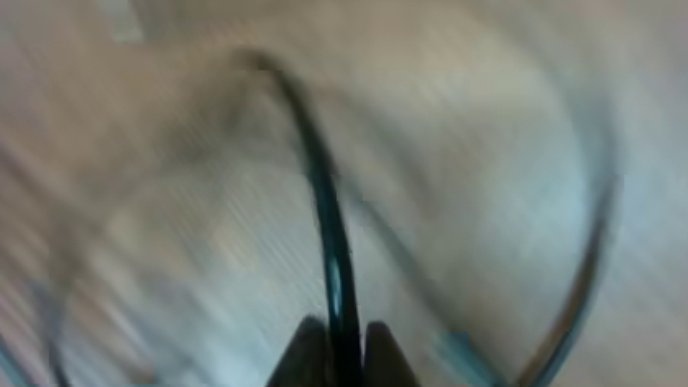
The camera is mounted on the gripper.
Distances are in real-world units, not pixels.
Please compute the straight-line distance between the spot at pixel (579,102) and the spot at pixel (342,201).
3.6 inches

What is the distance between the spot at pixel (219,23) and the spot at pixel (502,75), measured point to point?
4.4 inches

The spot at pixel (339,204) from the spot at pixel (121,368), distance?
4.3 inches

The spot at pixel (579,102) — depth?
7.2 inches

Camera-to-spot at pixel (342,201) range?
7.8 inches

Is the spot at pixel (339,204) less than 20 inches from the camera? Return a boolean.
true

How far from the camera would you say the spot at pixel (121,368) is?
8.6 inches

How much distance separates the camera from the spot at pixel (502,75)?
7.4 inches

